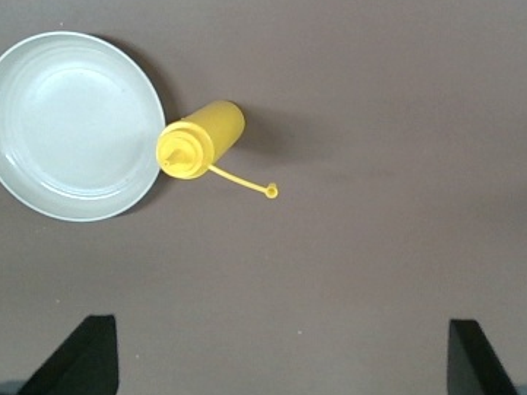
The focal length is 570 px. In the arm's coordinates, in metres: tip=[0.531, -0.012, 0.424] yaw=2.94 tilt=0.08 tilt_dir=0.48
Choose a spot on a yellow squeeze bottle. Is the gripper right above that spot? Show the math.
Yellow squeeze bottle: pixel (193, 142)
Where the gripper would land: (335, 116)
Offset right in the image ≈ -0.104 m
Offset up in the image ≈ 0.003 m
Image right, in the arm's axes = (cos(yaw), sin(yaw)) = (cos(2.94), sin(2.94)) = (-0.980, 0.200)
Image up, in the arm's axes = (-sin(yaw), cos(yaw)) = (-0.200, -0.980)
Move = offset right · image right + offset up · image up = -0.104 · (-0.980, 0.200) + 0.003 · (-0.200, -0.980) = (0.101, -0.024) m
Target = tip + move = (0.531, -0.012) + (0.101, -0.024) = (0.632, -0.036) m
Length of the move = √(0.101² + (-0.024)²) = 0.104 m
Lined up (within 0.02 m)? 0.104 ≥ 0.02, so no
